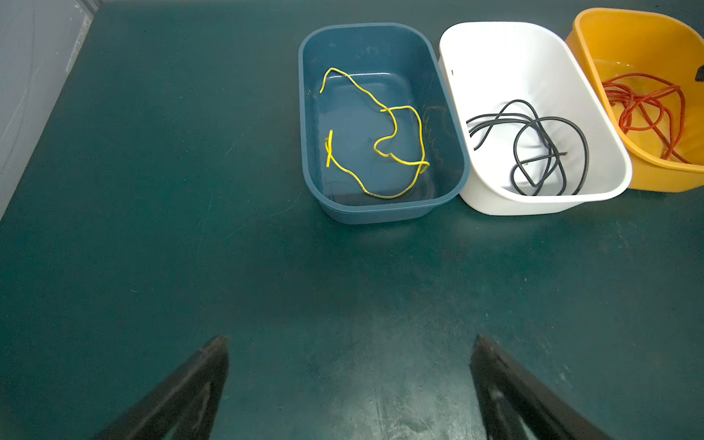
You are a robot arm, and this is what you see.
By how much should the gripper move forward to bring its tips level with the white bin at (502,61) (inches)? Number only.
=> 13.8
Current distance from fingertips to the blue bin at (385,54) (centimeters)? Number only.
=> 36.4
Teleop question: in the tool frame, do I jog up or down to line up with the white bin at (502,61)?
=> up
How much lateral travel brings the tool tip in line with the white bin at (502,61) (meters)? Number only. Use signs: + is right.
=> 0.232
